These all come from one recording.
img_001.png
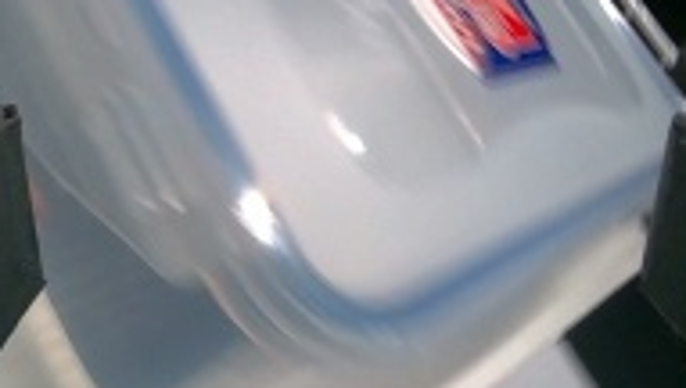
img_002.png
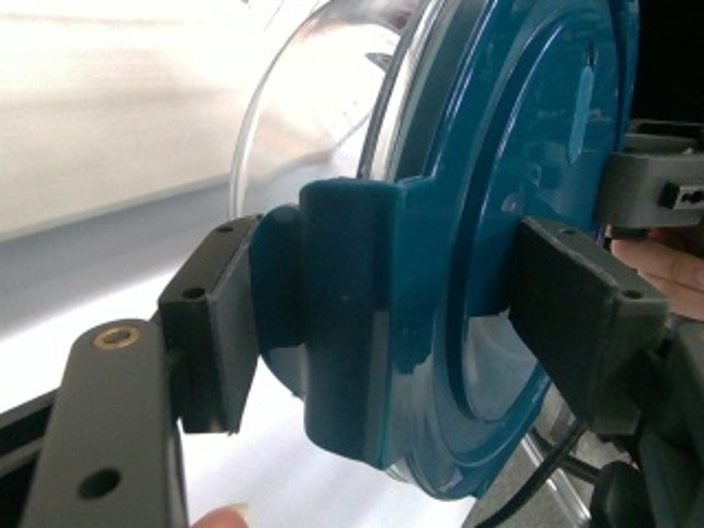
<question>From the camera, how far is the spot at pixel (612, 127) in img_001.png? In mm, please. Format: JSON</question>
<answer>{"value_mm": 203}</answer>
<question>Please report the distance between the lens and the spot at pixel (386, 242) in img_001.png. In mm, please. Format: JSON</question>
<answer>{"value_mm": 121}</answer>
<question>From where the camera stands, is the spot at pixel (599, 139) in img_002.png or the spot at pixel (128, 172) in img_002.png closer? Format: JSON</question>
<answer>{"value": "spot at pixel (599, 139) in img_002.png"}</answer>
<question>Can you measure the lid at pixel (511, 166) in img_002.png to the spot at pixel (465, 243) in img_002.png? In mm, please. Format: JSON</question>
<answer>{"value_mm": 20}</answer>
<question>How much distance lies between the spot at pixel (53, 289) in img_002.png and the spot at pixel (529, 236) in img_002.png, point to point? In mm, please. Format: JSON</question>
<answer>{"value_mm": 233}</answer>
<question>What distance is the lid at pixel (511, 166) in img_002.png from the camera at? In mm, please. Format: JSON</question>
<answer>{"value_mm": 103}</answer>
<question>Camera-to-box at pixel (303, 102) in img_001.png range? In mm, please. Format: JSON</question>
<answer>{"value_mm": 126}</answer>
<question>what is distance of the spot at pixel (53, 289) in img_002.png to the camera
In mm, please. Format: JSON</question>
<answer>{"value_mm": 242}</answer>
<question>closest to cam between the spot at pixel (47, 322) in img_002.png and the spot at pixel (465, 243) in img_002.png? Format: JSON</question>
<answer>{"value": "spot at pixel (465, 243) in img_002.png"}</answer>
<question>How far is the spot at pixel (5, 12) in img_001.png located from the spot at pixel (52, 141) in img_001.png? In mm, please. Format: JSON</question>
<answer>{"value_mm": 22}</answer>
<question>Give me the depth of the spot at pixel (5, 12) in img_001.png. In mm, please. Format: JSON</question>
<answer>{"value_mm": 123}</answer>
